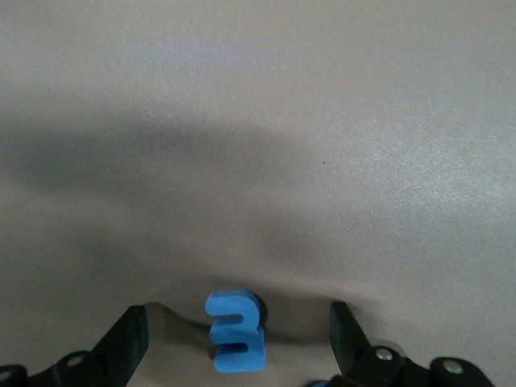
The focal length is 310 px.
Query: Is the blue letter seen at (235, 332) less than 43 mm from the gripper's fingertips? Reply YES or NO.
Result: YES
